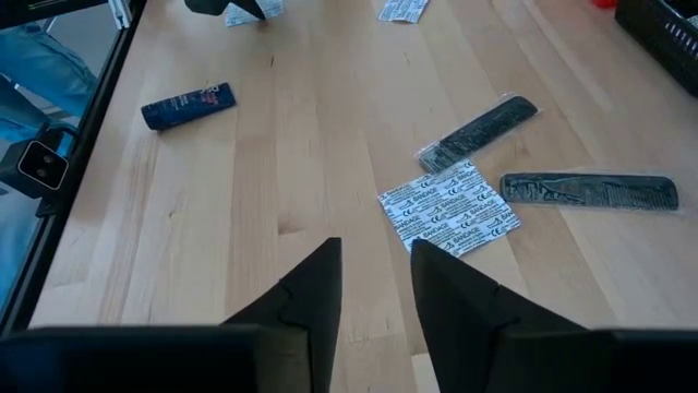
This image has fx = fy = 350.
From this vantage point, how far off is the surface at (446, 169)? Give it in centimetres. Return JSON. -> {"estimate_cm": 32.2}
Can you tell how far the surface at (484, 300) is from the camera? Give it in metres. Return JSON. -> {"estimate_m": 0.068}
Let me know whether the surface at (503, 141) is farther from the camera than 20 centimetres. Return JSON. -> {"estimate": true}
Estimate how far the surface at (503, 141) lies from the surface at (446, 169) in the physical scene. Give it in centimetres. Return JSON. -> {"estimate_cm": 6.2}
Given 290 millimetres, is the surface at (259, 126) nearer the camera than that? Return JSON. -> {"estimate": false}
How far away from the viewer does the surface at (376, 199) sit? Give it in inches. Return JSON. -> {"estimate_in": 12.6}
